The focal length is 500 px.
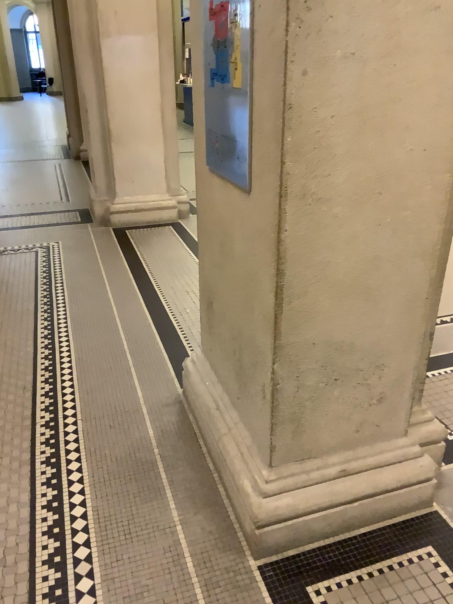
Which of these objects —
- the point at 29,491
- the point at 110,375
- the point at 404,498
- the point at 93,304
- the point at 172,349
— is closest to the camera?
the point at 404,498

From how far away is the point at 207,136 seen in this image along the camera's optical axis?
187cm

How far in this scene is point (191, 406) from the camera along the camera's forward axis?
243 cm

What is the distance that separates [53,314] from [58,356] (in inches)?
23.2

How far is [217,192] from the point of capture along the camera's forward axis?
6.03 ft

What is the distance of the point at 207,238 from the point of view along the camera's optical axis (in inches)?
82.0

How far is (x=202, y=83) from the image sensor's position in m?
1.80

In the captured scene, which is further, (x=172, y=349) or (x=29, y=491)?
(x=172, y=349)

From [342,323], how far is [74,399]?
1.54 meters

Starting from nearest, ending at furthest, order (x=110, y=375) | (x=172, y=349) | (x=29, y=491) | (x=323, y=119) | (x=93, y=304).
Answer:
1. (x=323, y=119)
2. (x=29, y=491)
3. (x=110, y=375)
4. (x=172, y=349)
5. (x=93, y=304)

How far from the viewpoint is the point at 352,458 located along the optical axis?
1778 millimetres

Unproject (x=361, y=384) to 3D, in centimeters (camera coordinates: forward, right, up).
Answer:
(169, 45, -28)

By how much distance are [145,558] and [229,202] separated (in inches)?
48.6

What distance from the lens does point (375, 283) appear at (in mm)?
1529

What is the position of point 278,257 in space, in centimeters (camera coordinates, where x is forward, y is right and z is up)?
(142, 15, 13)

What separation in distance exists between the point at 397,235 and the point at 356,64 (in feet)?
1.63

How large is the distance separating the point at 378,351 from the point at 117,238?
3545 mm

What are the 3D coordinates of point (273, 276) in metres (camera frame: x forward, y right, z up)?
(1.46, 0.14, 0.08)

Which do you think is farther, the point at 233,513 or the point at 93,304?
the point at 93,304

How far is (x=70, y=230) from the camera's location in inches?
195

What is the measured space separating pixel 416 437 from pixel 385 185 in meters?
1.04

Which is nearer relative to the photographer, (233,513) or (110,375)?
(233,513)

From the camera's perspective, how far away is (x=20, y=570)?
1692mm
